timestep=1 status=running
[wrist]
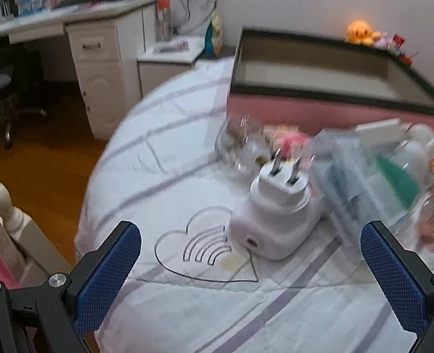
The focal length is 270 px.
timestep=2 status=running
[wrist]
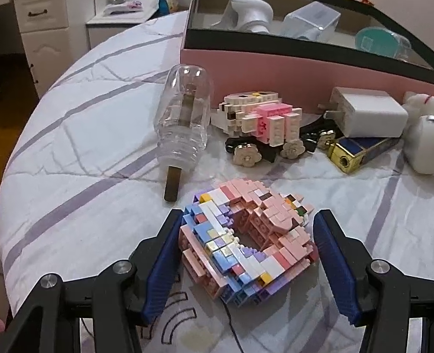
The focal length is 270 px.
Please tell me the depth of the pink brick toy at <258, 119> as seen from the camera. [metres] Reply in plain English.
The camera sees the pink brick toy at <258, 119> at a depth of 0.14 metres.

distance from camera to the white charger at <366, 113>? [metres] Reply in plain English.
The distance from the camera to the white charger at <366, 113> is 0.15 metres.

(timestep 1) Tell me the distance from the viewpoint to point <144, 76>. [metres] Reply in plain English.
From the look of it, point <144, 76> is 1.26 metres from the camera.

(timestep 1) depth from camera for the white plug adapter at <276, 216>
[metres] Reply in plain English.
The white plug adapter at <276, 216> appears at a camera distance of 0.15 metres.

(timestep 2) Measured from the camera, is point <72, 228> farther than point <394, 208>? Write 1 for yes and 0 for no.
0

